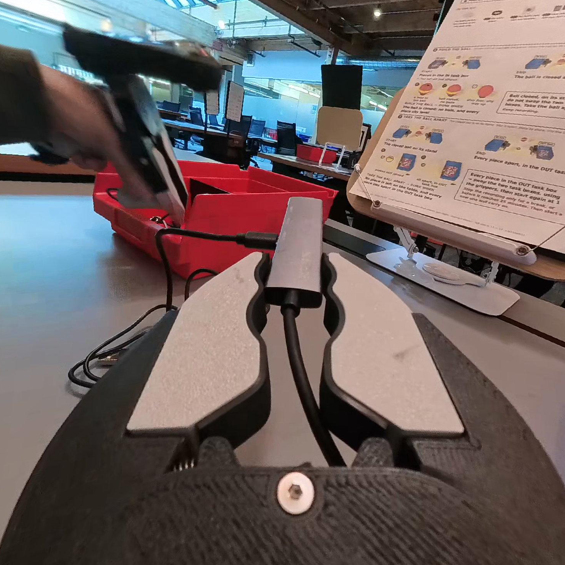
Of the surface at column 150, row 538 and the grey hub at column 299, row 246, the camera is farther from the grey hub at column 299, row 246.
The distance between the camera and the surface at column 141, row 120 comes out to 0.291 meters.
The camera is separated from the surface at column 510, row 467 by 0.056 meters.
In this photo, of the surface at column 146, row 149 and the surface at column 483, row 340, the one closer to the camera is the surface at column 146, row 149.
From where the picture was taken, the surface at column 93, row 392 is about 0.072 meters away.
